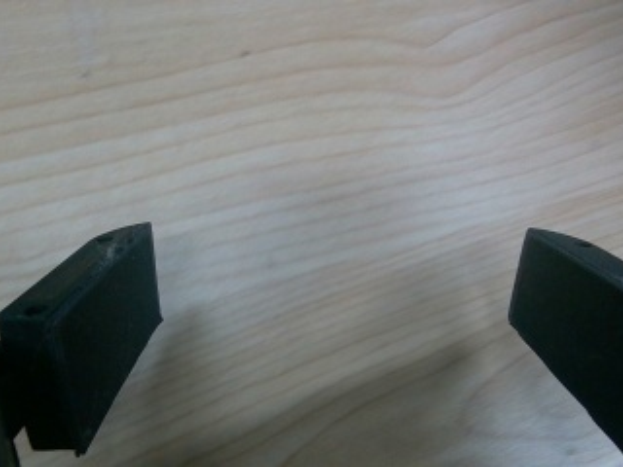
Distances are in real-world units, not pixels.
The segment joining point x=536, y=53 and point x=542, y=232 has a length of 10.3 cm.
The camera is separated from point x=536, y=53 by 16.0 cm.
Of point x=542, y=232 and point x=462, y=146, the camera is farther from point x=462, y=146.
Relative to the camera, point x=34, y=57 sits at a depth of 14.5 cm.
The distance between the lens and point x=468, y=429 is 10.2 cm.
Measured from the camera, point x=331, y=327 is 11.0 cm away.
